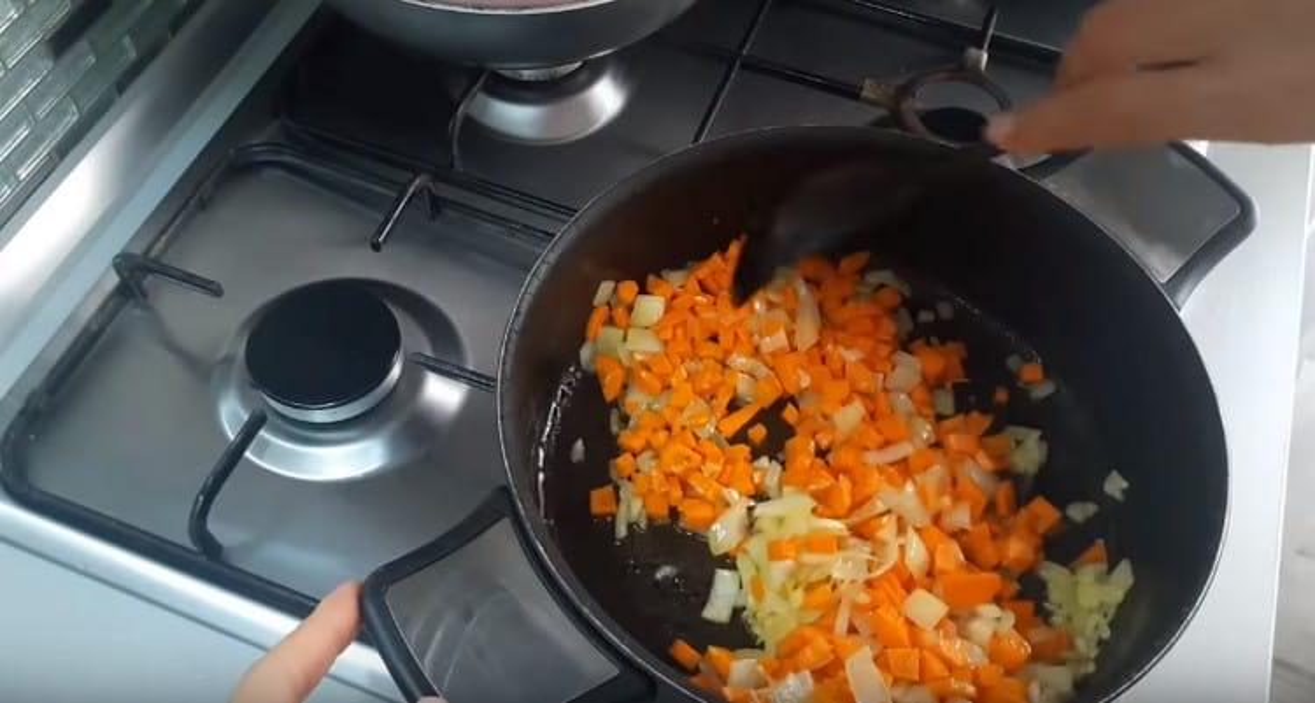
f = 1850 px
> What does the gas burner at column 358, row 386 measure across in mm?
About 107 mm.
